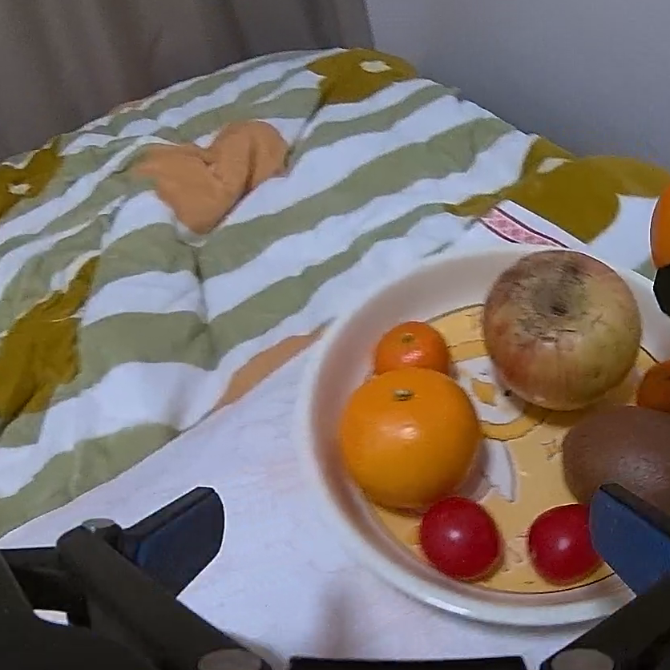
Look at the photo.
Q1. If you convert top-origin pixel y to y-up coordinates using y' = height - y, which has the smaller y', the apple or the kiwi?
A1. the kiwi

Q2. Does moving the apple to the image centre require increasing its x-coordinate?
A2. no

Q3. To put the apple at the image centre by sliding the object itself, should it move left or right?
A3. left

